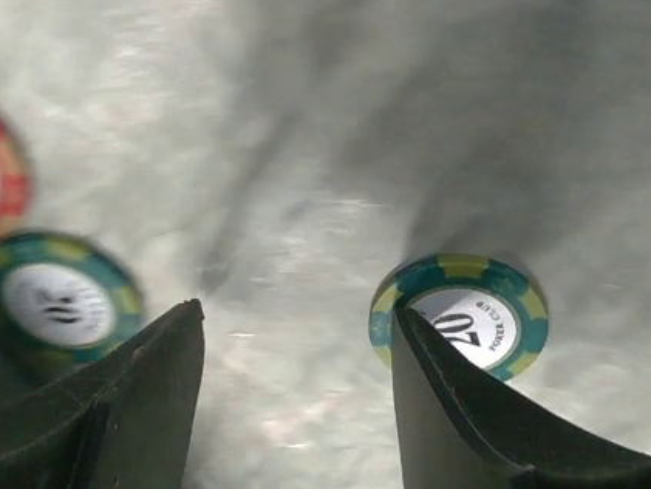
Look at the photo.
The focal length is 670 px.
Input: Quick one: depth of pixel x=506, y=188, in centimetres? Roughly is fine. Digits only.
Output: 13
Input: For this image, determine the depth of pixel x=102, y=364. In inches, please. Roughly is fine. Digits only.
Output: 4
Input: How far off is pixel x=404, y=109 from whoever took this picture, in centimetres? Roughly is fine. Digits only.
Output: 12
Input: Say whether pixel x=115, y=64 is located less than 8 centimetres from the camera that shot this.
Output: no
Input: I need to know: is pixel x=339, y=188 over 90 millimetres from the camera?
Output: yes
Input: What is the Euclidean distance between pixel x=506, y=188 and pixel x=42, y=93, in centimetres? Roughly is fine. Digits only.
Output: 9
